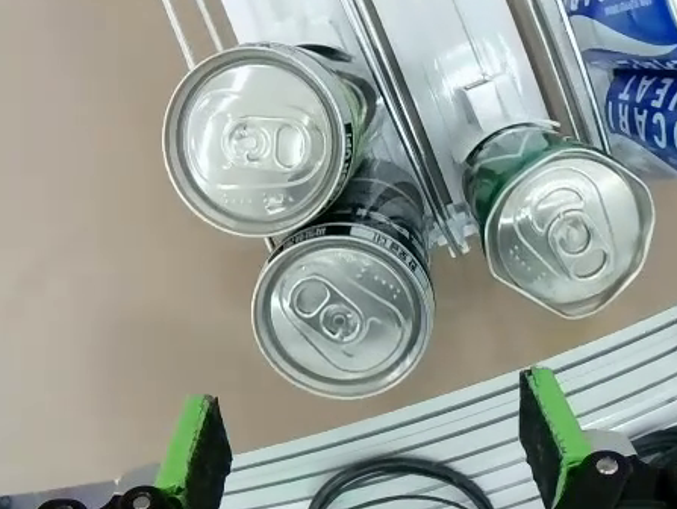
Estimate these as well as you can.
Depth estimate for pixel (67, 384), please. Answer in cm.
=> roughly 37 cm
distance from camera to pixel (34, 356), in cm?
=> roughly 37 cm
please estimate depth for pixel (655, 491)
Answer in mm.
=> roughly 89 mm
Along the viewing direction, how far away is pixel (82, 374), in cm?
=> roughly 37 cm
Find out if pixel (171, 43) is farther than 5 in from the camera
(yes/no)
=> yes
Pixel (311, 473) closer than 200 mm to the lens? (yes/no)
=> no
